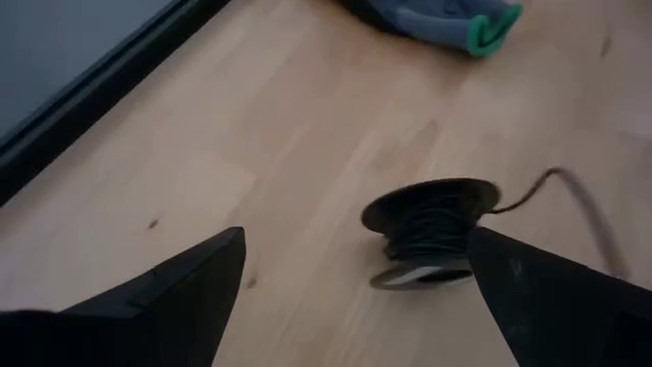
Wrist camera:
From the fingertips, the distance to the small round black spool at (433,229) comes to 0.053 m.
